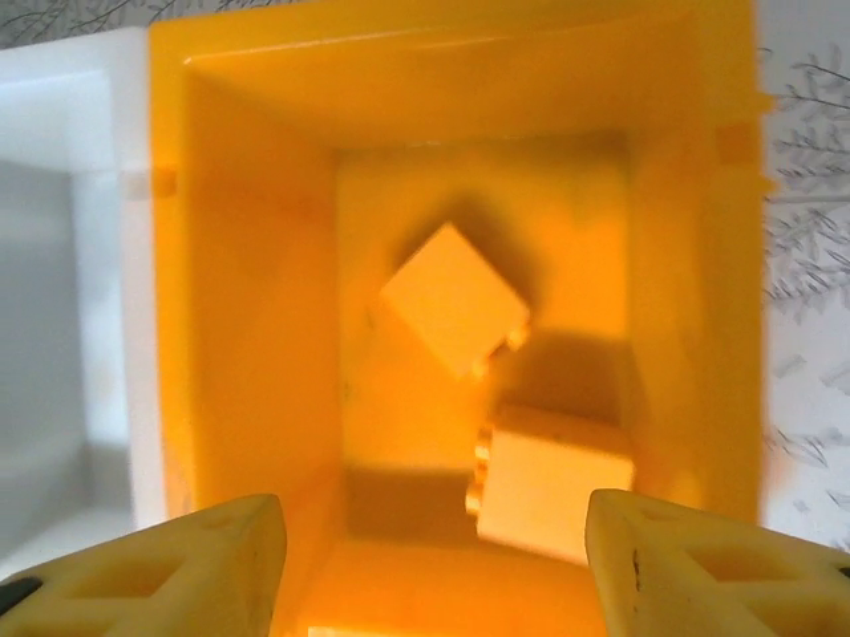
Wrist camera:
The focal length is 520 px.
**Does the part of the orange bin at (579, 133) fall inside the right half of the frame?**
yes

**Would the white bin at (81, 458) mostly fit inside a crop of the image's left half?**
yes

